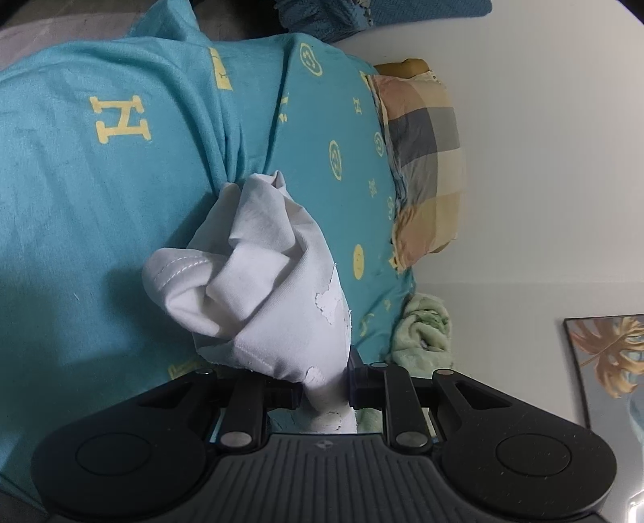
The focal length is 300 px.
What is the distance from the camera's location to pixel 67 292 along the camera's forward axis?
0.400ft

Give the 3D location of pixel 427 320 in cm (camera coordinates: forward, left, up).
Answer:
(98.0, -34.6, -13.1)

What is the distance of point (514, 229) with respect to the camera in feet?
3.953

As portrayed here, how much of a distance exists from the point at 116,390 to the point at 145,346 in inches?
1.46

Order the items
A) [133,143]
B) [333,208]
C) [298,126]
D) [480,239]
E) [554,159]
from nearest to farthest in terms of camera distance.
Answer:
[133,143] < [298,126] < [333,208] < [554,159] < [480,239]

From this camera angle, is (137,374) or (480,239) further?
(480,239)

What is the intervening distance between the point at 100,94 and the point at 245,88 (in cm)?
17.4

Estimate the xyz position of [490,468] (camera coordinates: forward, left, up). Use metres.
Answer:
(0.046, -0.034, -0.038)

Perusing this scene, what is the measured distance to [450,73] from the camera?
0.912m

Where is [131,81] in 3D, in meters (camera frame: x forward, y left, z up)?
(0.149, 0.143, 0.148)

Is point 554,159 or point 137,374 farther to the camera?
point 554,159

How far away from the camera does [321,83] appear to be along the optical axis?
444 millimetres

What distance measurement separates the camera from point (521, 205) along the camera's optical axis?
3.706 ft

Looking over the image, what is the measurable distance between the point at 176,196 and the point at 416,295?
997 mm

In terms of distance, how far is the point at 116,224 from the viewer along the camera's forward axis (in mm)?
153

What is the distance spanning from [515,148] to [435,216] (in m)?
0.506

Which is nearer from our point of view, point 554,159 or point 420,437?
point 420,437

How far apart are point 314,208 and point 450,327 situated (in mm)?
826

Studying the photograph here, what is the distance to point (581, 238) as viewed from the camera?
3.541 ft

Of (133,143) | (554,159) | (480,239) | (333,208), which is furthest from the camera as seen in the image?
(480,239)

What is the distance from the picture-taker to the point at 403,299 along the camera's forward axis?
1.060 meters

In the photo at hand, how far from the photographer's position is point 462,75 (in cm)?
90.0

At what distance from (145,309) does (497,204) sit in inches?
54.78
